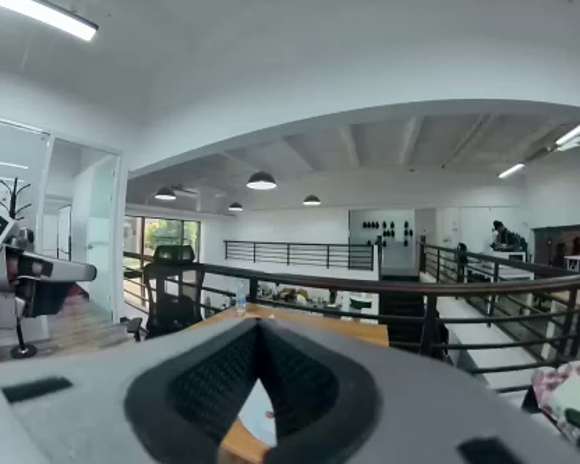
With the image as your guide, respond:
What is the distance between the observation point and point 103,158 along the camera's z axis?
222.1 centimetres

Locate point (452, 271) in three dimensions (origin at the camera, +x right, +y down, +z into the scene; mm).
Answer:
(3334, 824, 3837)

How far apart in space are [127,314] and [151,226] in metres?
4.587

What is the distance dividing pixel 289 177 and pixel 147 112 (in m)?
5.334

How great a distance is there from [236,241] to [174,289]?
21.523 feet

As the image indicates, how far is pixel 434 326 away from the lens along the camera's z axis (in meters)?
1.178

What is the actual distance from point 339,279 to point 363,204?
5.774m

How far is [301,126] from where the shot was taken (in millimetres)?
1546

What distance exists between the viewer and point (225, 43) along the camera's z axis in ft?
5.737

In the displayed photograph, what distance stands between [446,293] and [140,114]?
393.2cm

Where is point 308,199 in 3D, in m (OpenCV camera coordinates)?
(0.565, -0.947, 6.214)

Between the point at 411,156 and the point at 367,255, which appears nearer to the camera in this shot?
the point at 411,156

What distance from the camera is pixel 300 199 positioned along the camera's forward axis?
23.850 ft

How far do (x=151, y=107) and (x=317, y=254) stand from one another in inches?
250.50

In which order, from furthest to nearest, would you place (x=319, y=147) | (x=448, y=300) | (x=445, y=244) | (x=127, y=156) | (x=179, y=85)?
(x=445, y=244) > (x=319, y=147) > (x=448, y=300) > (x=127, y=156) > (x=179, y=85)

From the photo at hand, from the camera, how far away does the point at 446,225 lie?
6.204 meters

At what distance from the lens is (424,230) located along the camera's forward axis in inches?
266.77

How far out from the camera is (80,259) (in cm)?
260.0

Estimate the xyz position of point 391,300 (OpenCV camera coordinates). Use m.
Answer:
(2.522, 1.698, 4.977)

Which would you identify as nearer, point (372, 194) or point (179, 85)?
point (179, 85)

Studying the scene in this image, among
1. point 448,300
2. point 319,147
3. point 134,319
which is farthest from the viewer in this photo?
point 319,147

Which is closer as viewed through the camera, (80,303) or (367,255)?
(80,303)

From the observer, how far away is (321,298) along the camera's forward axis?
24.333 ft
